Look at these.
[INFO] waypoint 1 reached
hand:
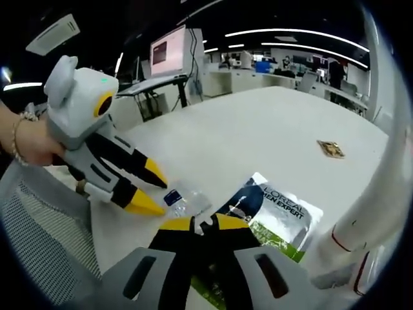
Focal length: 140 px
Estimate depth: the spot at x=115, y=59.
Approx. 123.1 inches.
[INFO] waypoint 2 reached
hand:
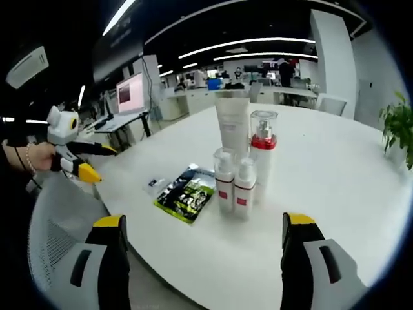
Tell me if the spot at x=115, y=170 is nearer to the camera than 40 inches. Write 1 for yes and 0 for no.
1
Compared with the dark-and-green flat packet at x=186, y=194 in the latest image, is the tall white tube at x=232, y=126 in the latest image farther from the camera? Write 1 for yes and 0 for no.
0
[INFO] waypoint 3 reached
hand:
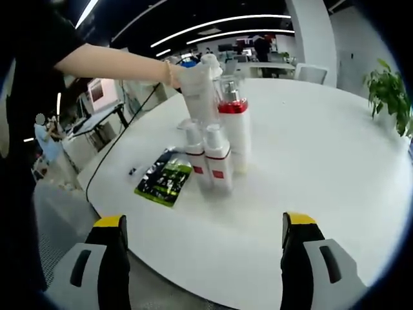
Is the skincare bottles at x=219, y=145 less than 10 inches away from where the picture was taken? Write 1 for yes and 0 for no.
1
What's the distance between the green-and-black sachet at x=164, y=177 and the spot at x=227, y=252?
Approx. 7.6 inches.
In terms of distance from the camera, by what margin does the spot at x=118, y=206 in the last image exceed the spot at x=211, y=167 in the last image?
Approx. 2.4 inches.
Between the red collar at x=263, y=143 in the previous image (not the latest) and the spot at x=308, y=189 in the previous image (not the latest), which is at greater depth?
The spot at x=308, y=189 in the previous image (not the latest).
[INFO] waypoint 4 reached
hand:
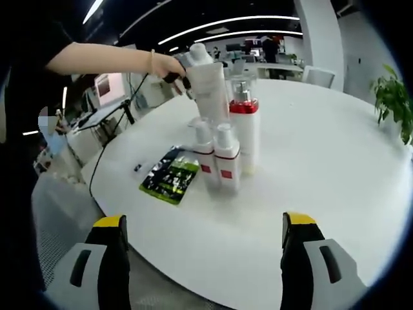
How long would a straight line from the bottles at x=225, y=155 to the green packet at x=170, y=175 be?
Approx. 6.1 inches.
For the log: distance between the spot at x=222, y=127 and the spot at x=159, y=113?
Approx. 22.7 inches.
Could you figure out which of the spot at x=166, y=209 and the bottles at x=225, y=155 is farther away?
The spot at x=166, y=209.
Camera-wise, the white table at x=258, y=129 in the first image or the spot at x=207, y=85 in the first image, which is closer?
The white table at x=258, y=129 in the first image.
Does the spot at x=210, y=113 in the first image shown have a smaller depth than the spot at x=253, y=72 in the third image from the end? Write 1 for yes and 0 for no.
1
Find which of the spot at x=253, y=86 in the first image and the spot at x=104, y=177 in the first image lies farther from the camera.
The spot at x=253, y=86 in the first image.
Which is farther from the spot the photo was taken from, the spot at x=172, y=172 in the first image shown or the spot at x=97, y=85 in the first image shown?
The spot at x=172, y=172 in the first image shown.
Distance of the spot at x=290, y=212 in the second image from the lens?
Approx. 8.0 inches.
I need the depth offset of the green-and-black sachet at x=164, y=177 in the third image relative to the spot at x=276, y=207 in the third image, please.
Approx. 4.0 inches.
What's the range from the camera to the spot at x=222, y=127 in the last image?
Approx. 6.0 inches.
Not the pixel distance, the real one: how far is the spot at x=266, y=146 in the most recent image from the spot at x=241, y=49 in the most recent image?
Approx. 207.1 inches.
